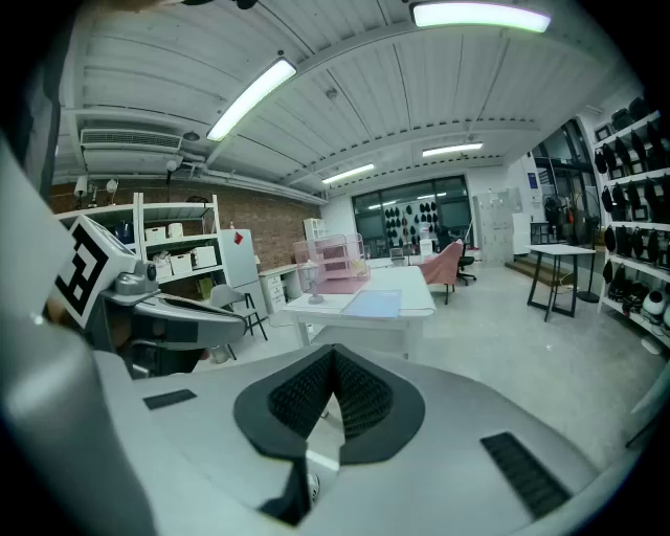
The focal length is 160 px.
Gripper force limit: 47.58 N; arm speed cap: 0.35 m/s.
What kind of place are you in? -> A workshop or lab-like room
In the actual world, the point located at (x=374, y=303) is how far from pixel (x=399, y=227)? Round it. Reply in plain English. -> About 4.7 m, straight-line.
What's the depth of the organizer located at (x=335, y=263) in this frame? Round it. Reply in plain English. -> Maybe 0.7 m.
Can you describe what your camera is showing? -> A fisheye view over my gripper's jaws shows a bright workshop-like room with a white table holding a pink rack, shelves along the sides, and a pink chair behind the table.
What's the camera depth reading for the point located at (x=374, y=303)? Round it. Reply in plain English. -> Its depth is about 0.6 m.
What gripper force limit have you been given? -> 47.58 N
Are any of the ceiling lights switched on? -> Yes, several are on.
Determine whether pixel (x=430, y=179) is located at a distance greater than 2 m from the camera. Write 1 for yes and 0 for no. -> 1
